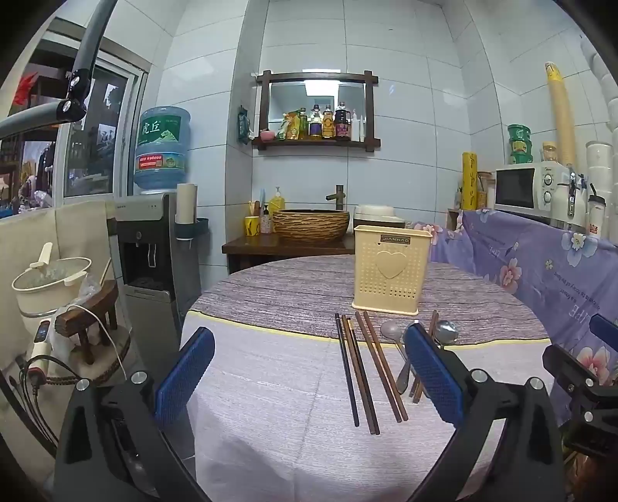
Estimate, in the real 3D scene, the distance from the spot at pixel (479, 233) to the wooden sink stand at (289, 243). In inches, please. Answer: The distance is about 38.6 in.
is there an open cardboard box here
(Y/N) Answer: N
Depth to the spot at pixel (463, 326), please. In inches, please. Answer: 14.1 in.
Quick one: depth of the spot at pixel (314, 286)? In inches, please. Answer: Roughly 22.1 in.
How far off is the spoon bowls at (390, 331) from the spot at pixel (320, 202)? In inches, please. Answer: About 46.1 in.
